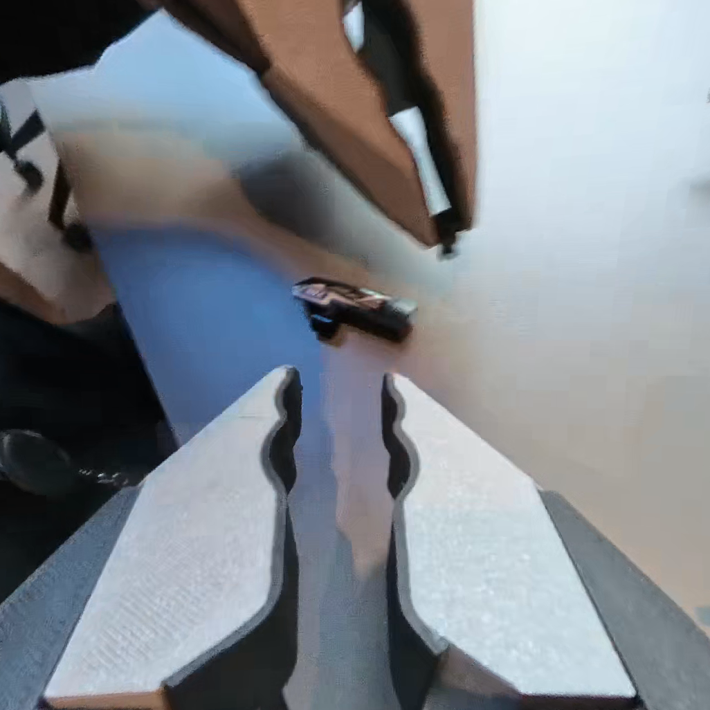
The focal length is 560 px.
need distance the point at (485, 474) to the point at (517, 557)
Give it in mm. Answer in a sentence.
Measured point to point, the point at (485, 474) and the point at (517, 557) are 20 millimetres apart.
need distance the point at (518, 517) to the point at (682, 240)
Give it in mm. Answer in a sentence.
Measured point to point, the point at (518, 517) and the point at (682, 240) are 141 millimetres apart.
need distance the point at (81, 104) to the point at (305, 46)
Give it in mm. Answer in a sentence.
Measured point to point, the point at (81, 104) and the point at (305, 46) are 231 millimetres apart.
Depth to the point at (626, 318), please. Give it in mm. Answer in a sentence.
From where the picture was taken, the point at (626, 318) is about 177 millimetres away.
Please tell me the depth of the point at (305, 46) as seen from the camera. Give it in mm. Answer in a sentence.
In camera coordinates, the point at (305, 46) has a depth of 155 millimetres.
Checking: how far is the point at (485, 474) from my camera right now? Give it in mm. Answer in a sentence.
In this image, the depth of the point at (485, 474) is roughly 97 millimetres.
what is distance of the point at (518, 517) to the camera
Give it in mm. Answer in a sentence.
Measured from the camera, the point at (518, 517) is 86 millimetres away.
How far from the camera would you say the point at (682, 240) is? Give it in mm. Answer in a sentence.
The point at (682, 240) has a depth from the camera of 187 millimetres.
